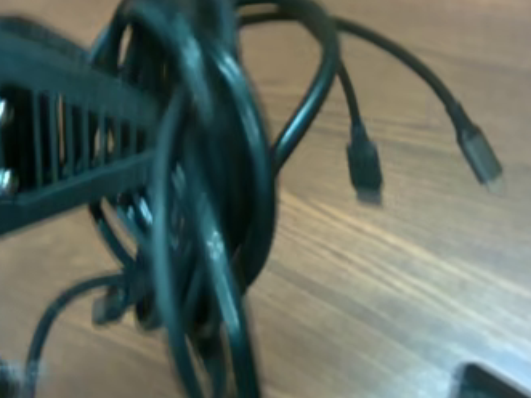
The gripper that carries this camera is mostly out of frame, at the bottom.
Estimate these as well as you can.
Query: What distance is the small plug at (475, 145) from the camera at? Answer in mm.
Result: 476 millimetres
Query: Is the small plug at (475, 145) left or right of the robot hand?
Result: right
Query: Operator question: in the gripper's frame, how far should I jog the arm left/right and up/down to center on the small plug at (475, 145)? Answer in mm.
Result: right 213 millimetres, down 84 millimetres
